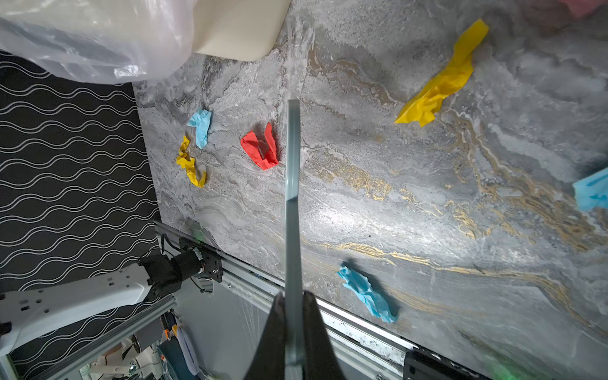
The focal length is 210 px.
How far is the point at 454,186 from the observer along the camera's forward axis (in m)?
0.209

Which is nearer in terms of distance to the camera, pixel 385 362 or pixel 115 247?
pixel 385 362

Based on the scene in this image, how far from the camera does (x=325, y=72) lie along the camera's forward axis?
26.4cm

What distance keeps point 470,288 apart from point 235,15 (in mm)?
360

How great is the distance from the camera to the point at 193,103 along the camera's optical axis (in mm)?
457

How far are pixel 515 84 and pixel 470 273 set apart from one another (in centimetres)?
16.6

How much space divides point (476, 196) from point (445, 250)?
6.2 cm

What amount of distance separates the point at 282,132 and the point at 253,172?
98mm

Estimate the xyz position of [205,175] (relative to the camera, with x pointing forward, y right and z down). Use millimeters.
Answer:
(486, -198, -20)

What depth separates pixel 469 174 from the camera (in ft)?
0.655

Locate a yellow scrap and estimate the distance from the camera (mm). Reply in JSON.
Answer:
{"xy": [441, 82], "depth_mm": 186}

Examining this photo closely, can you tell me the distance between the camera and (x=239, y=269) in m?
0.482

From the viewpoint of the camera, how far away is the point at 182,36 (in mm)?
172

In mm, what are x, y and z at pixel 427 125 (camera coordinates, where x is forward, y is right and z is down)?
(212, 134, -56)

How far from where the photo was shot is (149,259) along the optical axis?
48.6 cm

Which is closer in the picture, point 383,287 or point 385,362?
point 383,287

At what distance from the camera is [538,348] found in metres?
0.196

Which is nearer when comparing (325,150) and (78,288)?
(325,150)
